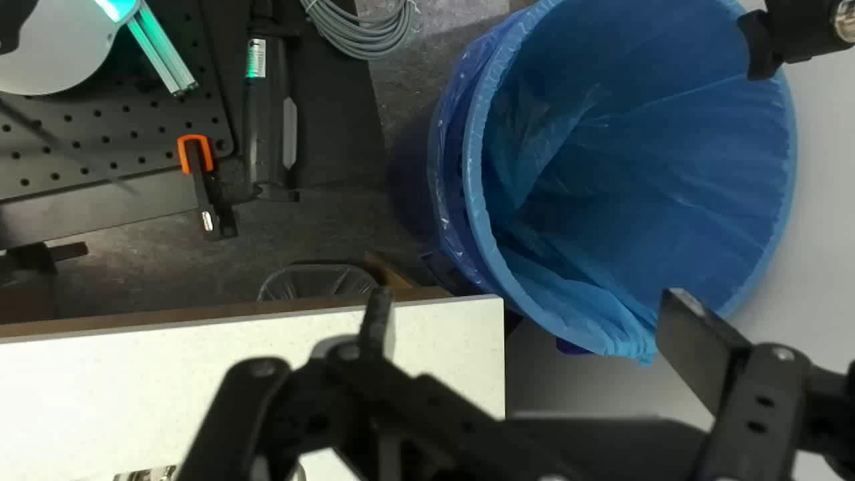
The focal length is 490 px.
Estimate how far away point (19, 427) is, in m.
0.492
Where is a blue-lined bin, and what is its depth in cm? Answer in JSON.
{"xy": [642, 147], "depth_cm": 102.1}
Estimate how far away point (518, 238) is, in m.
1.243
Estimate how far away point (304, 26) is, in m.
0.518
